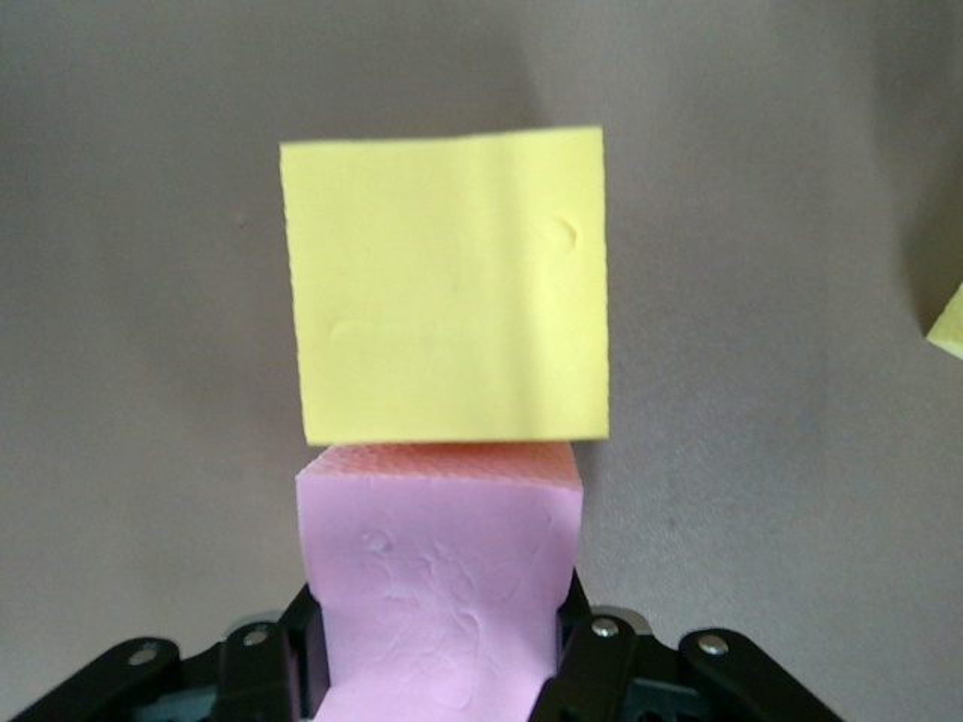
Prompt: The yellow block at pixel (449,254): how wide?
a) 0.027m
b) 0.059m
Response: b

